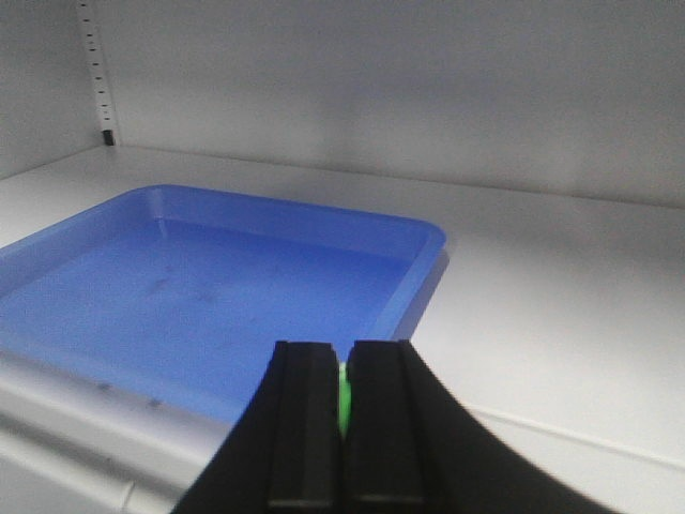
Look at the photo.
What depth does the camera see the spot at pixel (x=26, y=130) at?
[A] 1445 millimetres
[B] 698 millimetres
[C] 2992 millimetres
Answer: B
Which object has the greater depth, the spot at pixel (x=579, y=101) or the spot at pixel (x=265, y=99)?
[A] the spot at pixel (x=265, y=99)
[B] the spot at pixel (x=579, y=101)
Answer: A
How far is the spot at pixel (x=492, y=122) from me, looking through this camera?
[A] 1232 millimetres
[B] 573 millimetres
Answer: B
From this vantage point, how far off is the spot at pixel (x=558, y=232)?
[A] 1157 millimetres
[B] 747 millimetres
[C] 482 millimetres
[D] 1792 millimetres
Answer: C
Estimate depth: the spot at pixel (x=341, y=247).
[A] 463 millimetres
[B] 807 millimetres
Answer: A
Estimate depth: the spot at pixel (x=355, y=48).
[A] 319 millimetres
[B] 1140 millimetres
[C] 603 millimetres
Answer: C
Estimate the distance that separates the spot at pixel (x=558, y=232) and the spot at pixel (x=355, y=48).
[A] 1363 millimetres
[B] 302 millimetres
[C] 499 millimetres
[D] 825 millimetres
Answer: B
